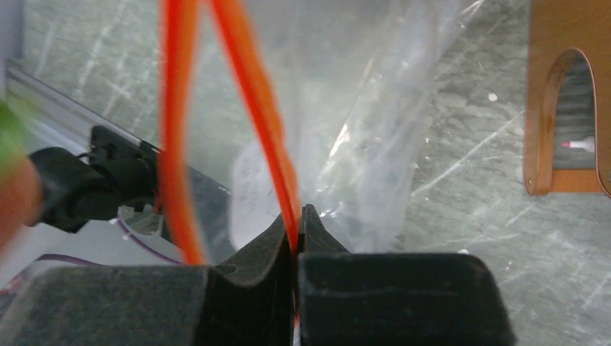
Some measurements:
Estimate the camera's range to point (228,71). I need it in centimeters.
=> 37.4 cm
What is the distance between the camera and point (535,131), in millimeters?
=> 253 mm
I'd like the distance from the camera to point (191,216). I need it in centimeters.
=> 45.0 cm
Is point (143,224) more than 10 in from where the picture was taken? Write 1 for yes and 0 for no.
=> 1
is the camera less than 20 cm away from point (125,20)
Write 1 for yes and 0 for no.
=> 0
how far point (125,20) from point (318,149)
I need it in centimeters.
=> 30.1 cm
